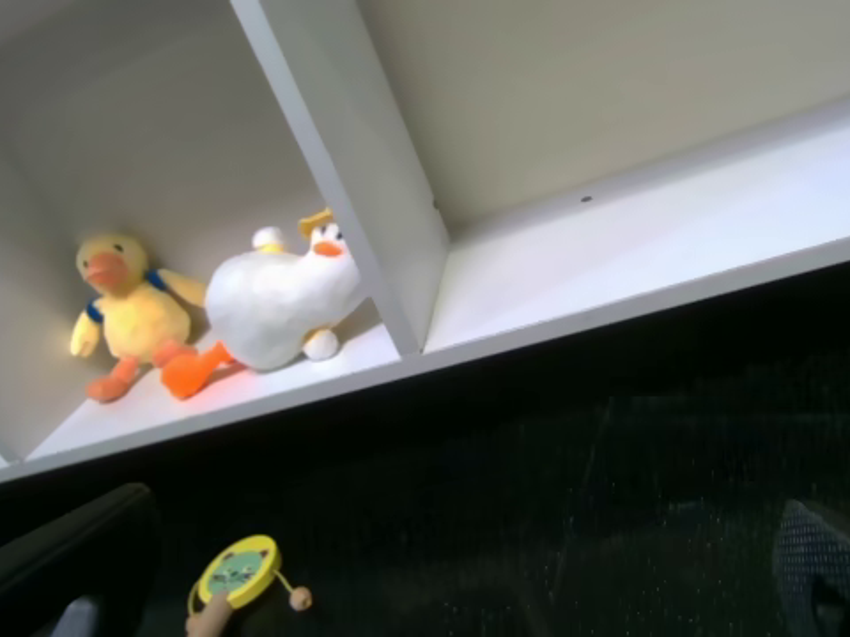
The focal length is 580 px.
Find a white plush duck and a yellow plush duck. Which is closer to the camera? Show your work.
White plush duck: at (278, 303), depth ≈ 34.9 cm
Yellow plush duck: at (130, 317), depth ≈ 44.9 cm
Depths: 34.9 < 44.9
Answer: white plush duck
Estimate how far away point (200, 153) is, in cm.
43.4
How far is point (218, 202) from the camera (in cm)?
45.2
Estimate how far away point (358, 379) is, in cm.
33.6
